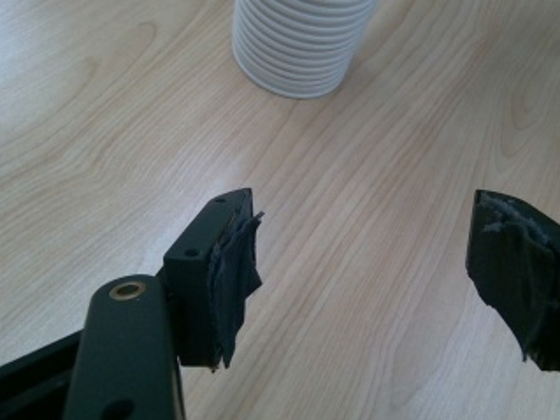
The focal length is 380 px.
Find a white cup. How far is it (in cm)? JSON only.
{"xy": [295, 36], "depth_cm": 18.7}
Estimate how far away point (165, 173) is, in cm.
18.6
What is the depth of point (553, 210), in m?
0.241
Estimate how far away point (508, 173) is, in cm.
24.4
